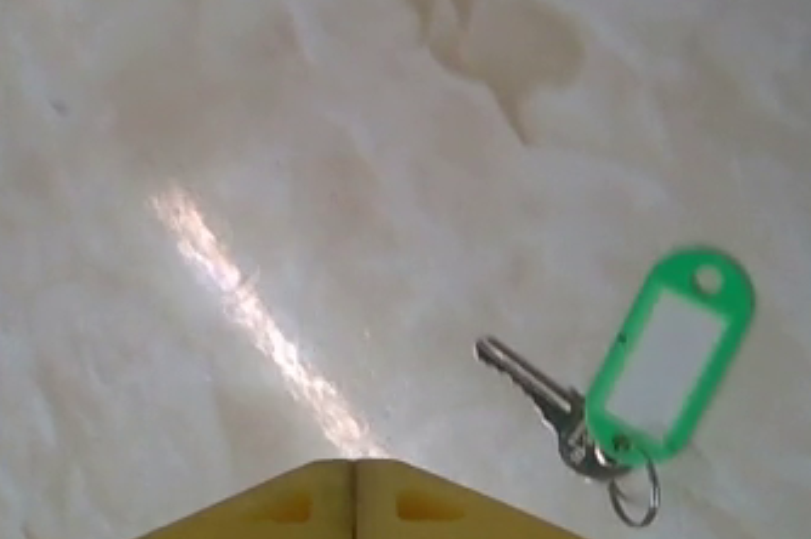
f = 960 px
Does the extended centerline of the gripper come within 0.045 m of the key at 535,389? (Y/N)
N
Which way is the green tag at 668,353, left or right of the gripper jaws?
right
How far off is the green tag at 668,353 from whoever took this picture?
0.204 m
